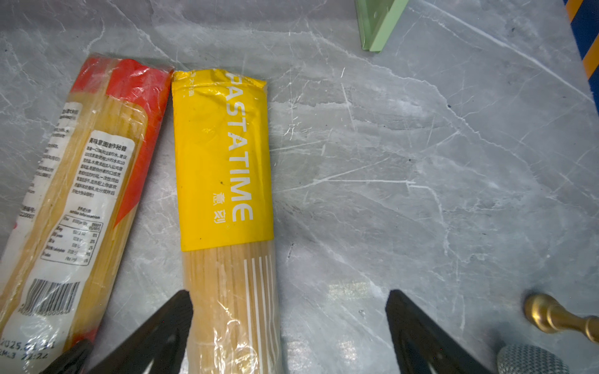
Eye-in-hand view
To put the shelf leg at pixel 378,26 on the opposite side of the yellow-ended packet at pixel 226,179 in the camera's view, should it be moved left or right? left
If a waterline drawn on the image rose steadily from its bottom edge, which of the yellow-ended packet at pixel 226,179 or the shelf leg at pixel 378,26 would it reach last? the shelf leg
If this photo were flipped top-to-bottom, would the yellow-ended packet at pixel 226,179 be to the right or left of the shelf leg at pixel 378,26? left
